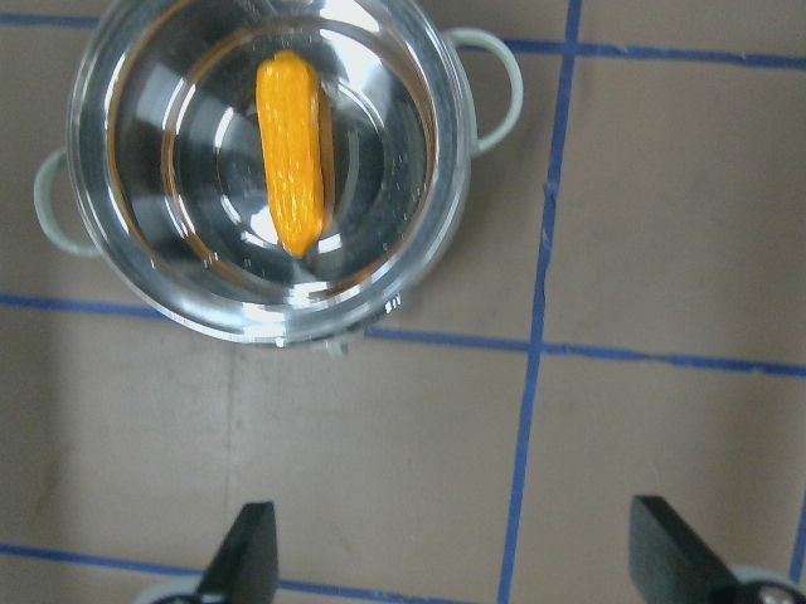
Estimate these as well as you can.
Query: How far left/right, up/down and in/out from the fingertips is the pot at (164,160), in meters?
Result: 0.178 left / 0.133 up / 0.251 forward
